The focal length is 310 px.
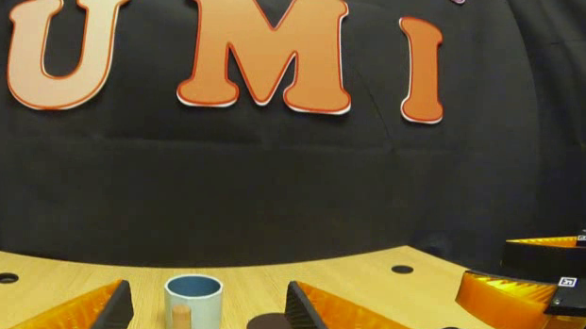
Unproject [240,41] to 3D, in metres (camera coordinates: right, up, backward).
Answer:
(-0.094, 0.285, -0.560)

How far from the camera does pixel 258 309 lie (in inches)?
18.16

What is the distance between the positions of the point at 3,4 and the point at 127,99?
46.7 cm

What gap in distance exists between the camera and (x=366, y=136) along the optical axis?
2.273 feet

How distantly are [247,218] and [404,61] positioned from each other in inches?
22.91

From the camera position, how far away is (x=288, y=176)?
649mm

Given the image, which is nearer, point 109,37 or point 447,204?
point 109,37

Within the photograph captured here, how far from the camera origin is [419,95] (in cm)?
71.5

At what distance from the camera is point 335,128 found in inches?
26.28

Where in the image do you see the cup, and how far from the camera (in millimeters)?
[193, 307], 327 millimeters

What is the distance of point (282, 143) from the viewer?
0.632 metres

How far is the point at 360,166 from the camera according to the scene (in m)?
0.701

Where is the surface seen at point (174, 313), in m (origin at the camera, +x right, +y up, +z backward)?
(-0.126, -0.204, -0.297)

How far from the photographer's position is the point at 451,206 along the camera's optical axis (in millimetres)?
851

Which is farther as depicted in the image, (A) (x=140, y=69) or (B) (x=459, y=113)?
(B) (x=459, y=113)

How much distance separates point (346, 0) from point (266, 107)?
37.5 cm

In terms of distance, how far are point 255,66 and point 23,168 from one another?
0.566 meters

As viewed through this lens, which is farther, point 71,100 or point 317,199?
point 317,199
